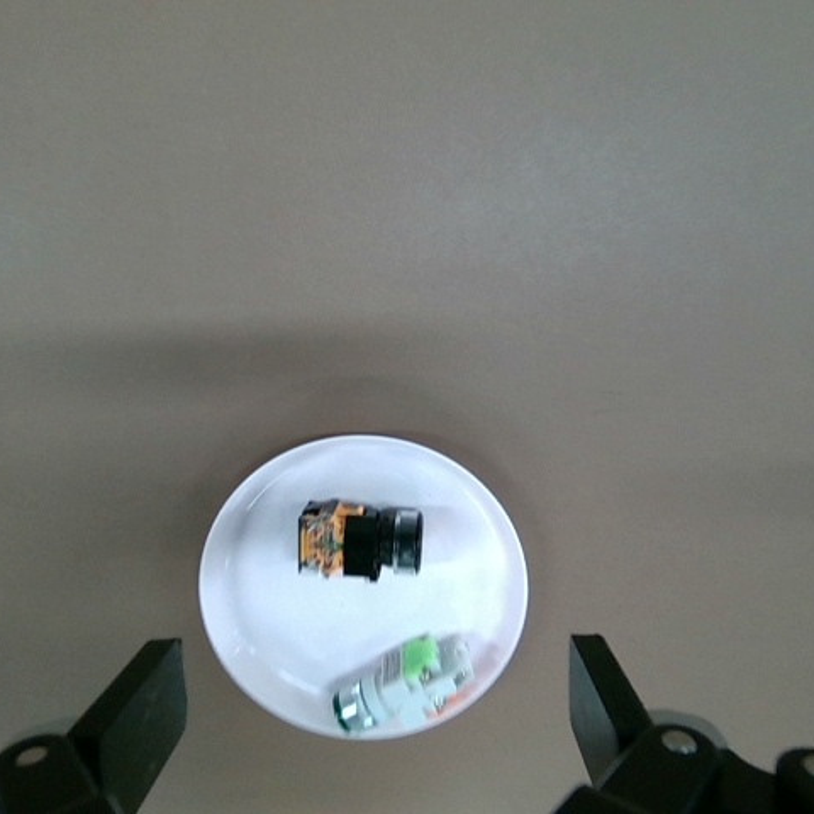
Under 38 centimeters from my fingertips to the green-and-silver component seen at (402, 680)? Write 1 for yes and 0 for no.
1
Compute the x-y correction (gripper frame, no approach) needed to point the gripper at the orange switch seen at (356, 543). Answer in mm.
left by 20 millimeters, down by 32 millimeters
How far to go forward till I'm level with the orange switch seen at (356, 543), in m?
0.181 meters
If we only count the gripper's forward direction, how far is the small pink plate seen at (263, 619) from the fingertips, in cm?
21.2 centimeters
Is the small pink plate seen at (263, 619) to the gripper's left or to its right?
left
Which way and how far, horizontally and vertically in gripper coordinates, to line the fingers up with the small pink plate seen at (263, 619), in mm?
left by 78 millimeters, down by 88 millimeters
